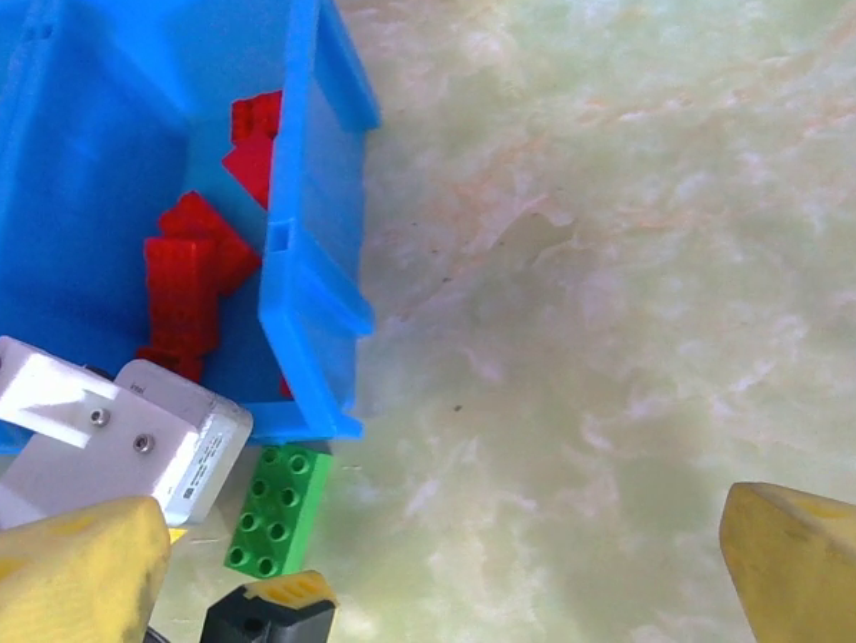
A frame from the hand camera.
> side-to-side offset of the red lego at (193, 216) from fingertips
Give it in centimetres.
Left: 14.5 cm
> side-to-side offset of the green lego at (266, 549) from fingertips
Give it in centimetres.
Left: 8.1 cm
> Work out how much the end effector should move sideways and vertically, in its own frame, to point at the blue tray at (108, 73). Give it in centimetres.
Left: 18.8 cm / up: 5.7 cm
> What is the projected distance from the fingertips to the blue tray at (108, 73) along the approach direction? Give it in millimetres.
273 mm
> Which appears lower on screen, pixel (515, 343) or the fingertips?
The fingertips
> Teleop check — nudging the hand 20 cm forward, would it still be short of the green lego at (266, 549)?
No
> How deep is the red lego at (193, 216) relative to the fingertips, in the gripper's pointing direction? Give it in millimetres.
255 mm
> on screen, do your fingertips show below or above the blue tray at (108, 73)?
Below
